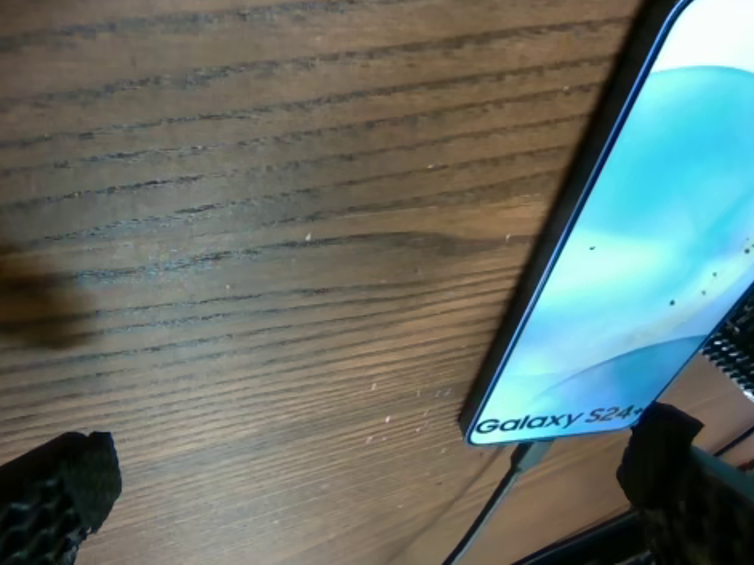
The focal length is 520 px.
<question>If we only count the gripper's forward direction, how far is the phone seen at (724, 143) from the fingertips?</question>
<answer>Around 2in forward.</answer>
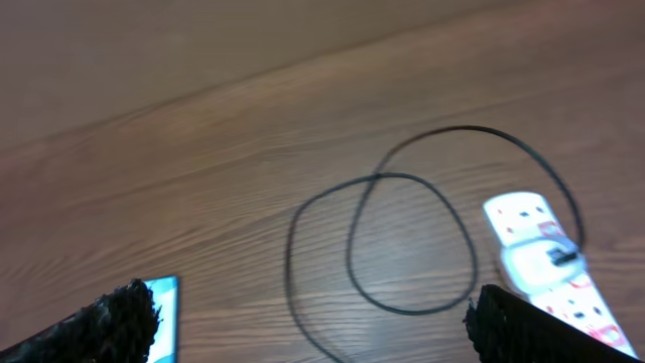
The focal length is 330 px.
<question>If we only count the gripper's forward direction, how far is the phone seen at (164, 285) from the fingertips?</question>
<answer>Around 11in forward.</answer>
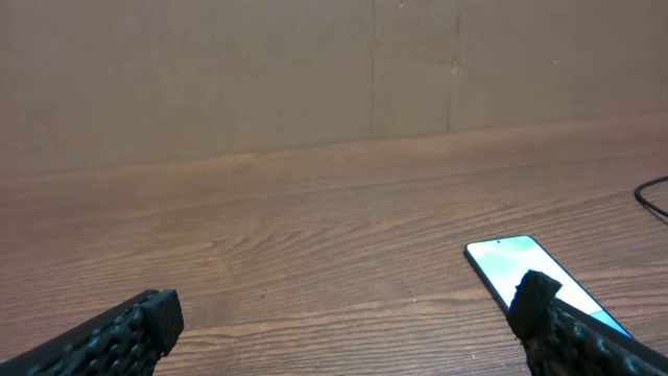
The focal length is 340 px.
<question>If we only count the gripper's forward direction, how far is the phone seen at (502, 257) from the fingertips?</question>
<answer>Around 8in forward.</answer>
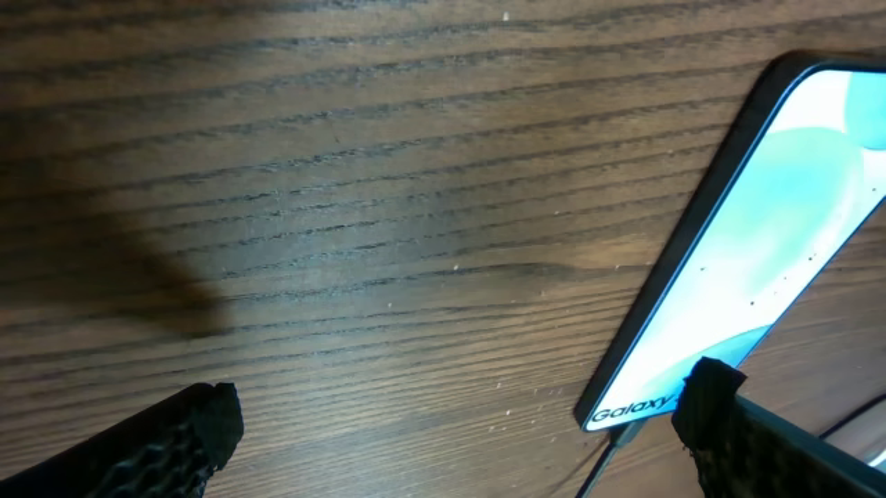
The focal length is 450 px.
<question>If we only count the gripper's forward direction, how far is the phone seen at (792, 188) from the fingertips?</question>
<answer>Around 2in forward.</answer>
